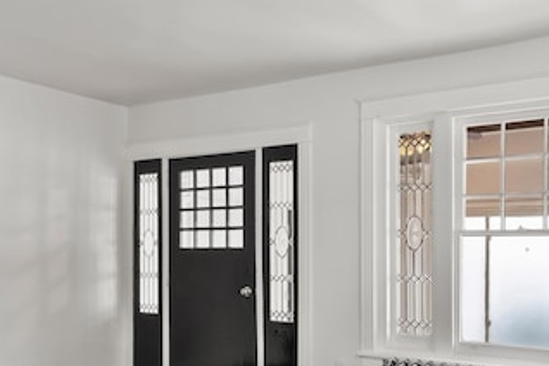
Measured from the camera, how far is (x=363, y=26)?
399 cm

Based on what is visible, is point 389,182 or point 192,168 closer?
point 389,182

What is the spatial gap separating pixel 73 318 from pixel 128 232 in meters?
0.97

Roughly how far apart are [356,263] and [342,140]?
94 centimetres

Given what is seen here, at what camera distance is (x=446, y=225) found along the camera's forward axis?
4446 mm

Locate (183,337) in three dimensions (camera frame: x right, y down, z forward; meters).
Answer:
(-0.81, 1.38, 5.68)

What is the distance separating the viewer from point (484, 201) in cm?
439

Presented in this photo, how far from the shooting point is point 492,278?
4.30 meters

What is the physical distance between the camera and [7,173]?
5.19 meters

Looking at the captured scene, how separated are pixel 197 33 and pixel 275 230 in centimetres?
181

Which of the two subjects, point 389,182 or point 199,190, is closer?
point 389,182

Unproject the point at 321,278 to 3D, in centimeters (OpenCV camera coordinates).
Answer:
(37, 75, 497)

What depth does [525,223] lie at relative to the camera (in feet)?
13.9

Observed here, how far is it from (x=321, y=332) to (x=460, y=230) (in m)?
1.33

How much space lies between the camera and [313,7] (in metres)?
3.71

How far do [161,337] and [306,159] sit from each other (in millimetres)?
2157

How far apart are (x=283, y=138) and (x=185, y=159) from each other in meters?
1.09

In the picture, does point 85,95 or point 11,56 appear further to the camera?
point 85,95

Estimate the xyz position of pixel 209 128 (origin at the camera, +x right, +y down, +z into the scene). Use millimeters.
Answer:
(-559, -459, 5704)

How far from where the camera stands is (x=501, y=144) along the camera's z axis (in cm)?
439

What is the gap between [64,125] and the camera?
18.7 ft
